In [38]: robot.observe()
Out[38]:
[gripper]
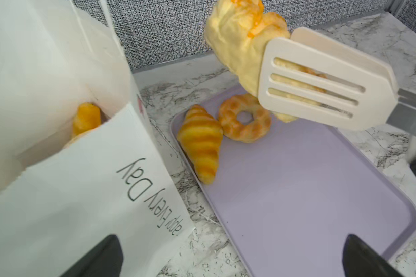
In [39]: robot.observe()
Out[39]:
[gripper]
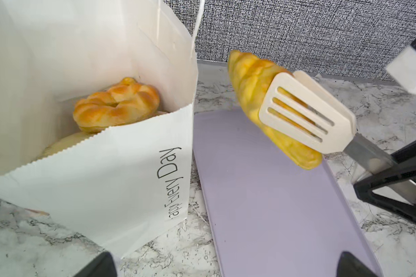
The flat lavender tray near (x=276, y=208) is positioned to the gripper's right.
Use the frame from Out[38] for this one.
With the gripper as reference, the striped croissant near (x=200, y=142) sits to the left.
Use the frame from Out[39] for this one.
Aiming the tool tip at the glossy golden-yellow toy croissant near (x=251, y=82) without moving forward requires 31 mm right and 28 mm up.
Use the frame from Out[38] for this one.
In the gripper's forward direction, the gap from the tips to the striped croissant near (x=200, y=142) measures 262 mm.
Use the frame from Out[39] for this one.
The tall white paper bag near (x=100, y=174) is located 113 mm from the end effector's fingertips.
